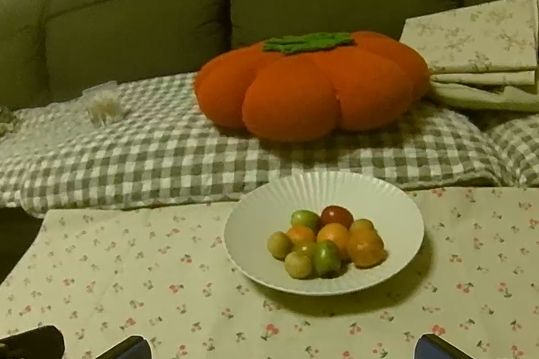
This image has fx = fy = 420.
the orange fruit at x=365, y=245 grasp width	3.6 cm
more distant: the orange pumpkin-shaped cushion or the orange fruit at x=365, y=245	The orange pumpkin-shaped cushion
lens-to-white ribbed bowl distance	49.0 cm
